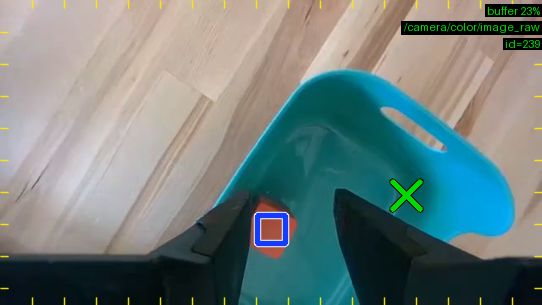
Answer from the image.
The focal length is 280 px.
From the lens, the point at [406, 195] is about 222 millimetres away.
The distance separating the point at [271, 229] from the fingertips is 77 millimetres.
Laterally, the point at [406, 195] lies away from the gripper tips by 98 millimetres to the right.
